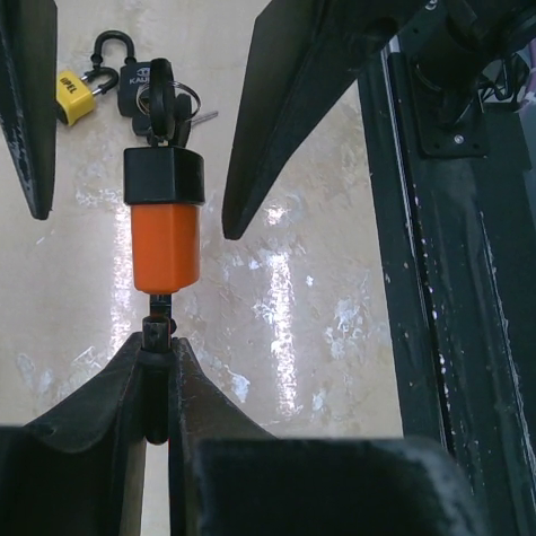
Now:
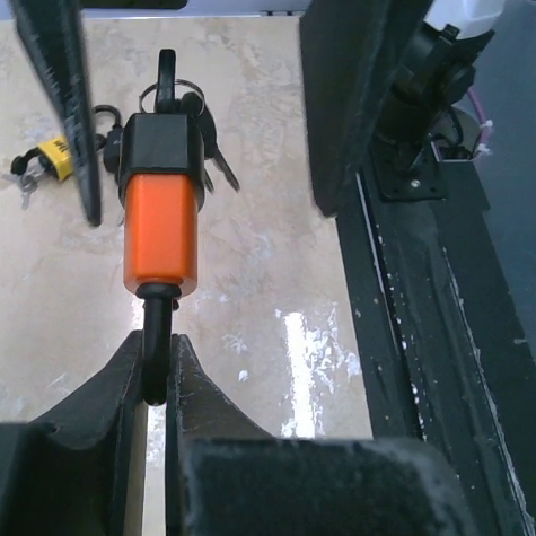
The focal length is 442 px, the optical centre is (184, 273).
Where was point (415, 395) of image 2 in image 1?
[442, 365]
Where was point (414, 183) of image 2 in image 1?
[457, 139]
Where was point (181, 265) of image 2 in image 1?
moved
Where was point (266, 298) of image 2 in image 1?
[298, 264]
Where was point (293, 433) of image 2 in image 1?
[324, 404]
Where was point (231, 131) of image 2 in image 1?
hidden
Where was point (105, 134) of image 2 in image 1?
[117, 70]
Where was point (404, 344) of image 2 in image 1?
[434, 314]
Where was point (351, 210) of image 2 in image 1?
[386, 166]
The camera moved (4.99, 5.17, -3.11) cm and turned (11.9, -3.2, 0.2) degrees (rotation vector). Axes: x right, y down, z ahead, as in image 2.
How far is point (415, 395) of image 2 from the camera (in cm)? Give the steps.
Match in image 1: (442, 365)
Lens distortion: small
Corrected for the turn = (442, 365) rotated by (-11.9, 3.2, -0.2) degrees = (497, 471)
Parallax in x = 497 - 415 = 82 px
Pixels from centre = 497 - 184 = 313 px
Depth = (focal length · move right - pixels from centre · move ahead) / parallax = (442 · 4.99 - 313 · (-3.11)) / 82 = (2205.58 - (-973.43)) / 82 = 3179.01 / 82 = 38.8 cm
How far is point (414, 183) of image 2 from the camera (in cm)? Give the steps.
Match in image 1: (457, 139)
Lens distortion: small
Corrected for the turn = (457, 139) rotated by (-11.9, 3.2, -0.2) degrees = (480, 231)
Parallax in x = 480 - 414 = 66 px
Pixels from centre = 480 - 184 = 296 px
Depth = (focal length · move right - pixels from centre · move ahead) / parallax = (442 · 4.99 - 296 · (-3.11)) / 66 = (2205.58 - (-920.56)) / 66 = 3126.14 / 66 = 47.4 cm
